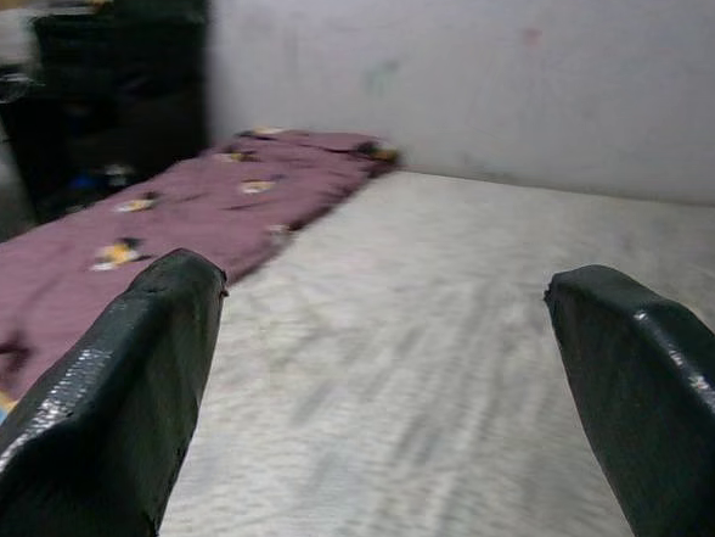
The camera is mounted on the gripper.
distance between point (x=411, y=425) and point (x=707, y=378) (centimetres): 59.4
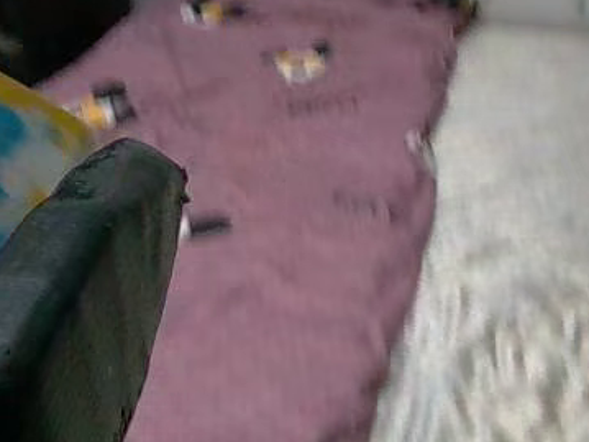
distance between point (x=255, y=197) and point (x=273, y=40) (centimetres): 46.1
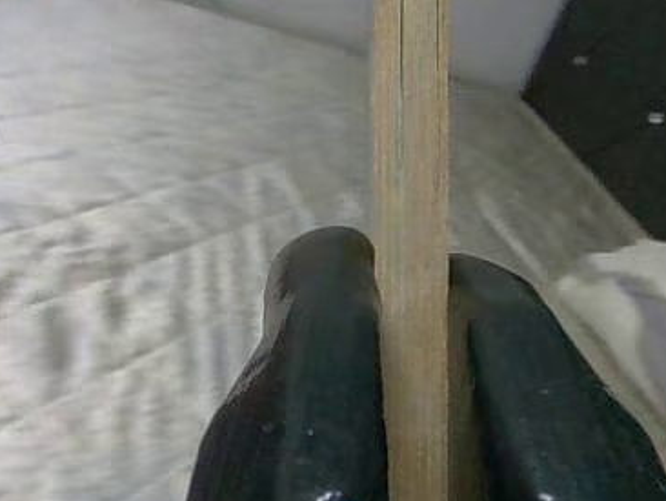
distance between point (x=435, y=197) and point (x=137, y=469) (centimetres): 50.5
